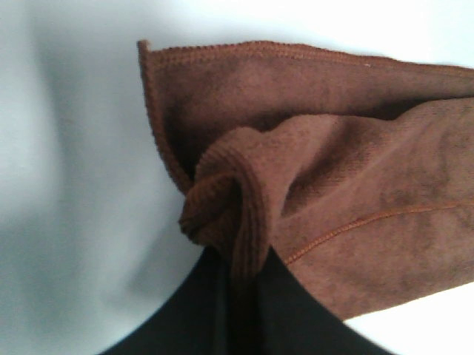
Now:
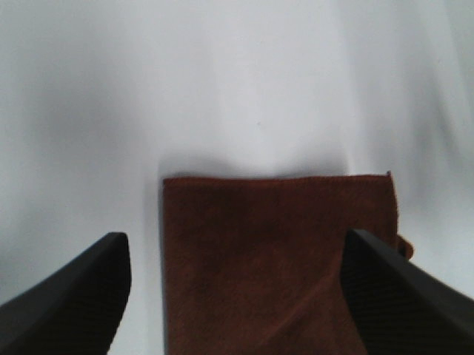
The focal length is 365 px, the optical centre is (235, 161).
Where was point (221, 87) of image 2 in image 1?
out of view
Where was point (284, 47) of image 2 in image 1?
out of view
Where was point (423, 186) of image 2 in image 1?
out of view
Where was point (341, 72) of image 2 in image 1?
out of view
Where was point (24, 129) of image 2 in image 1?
out of view
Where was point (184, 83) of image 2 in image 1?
out of view
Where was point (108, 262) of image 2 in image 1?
on the gripper
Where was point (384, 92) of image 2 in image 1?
out of view
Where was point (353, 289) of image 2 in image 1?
on the gripper
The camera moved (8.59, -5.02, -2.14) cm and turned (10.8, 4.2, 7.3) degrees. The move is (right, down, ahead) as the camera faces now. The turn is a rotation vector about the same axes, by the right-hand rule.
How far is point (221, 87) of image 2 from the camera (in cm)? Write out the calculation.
Match in image 1: out of view, so can't triangulate
Estimated depth ≈ 25.3 cm
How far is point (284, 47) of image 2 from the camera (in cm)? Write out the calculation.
Match in image 1: out of view, so can't triangulate
Estimated depth ≈ 28.2 cm
